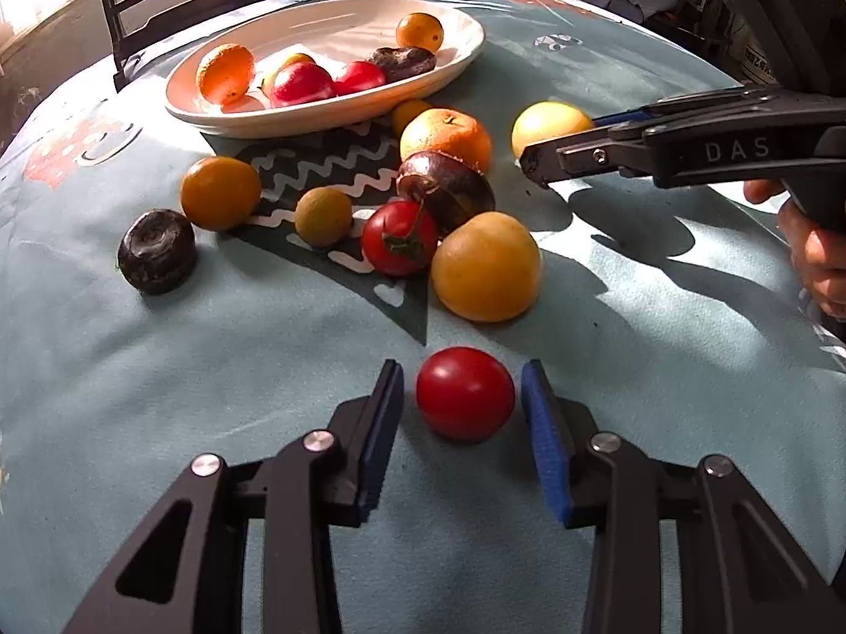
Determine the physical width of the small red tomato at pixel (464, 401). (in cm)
around 3.0 cm

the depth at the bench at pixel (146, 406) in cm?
around 11.0 cm

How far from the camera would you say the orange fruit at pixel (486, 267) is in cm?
around 12.3 cm

